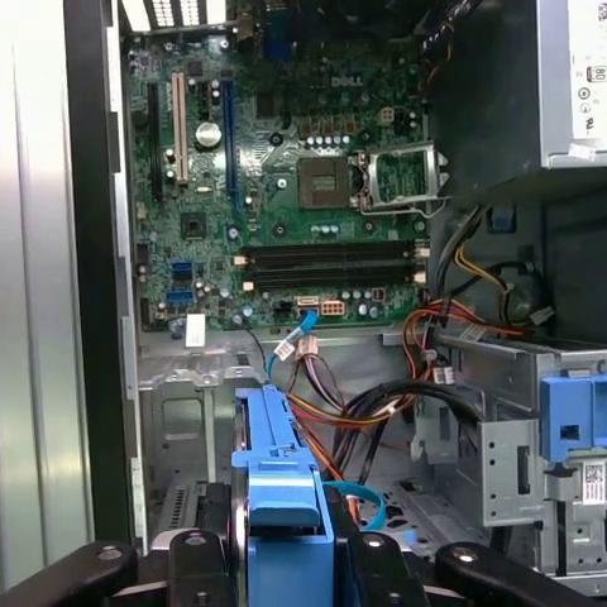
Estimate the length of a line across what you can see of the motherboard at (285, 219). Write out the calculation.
Real size ≈ 22.4 cm
Edges: (280, 55), (289, 324)
Apparent size = √((289 − 280)² + (324 − 55)²) = 269 px
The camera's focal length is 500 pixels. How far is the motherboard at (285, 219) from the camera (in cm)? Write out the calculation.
Depth = focal length × real size ÷ apparent size = 500 × 22.4 ÷ 269 = 41.6 cm
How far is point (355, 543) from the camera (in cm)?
11.3
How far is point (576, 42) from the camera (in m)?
0.28
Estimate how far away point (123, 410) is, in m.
0.26
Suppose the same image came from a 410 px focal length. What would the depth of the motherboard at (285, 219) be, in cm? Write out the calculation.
Depth = focal length × real size ÷ apparent size = 410 × 22.4 ÷ 269 = 34.1 cm
